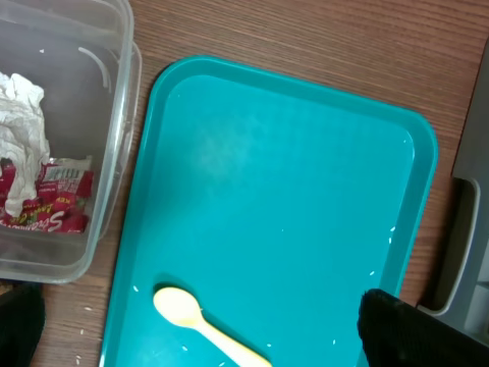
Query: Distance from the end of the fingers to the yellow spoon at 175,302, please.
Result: 243 millimeters
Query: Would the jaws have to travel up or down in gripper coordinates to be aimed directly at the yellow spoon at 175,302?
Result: down
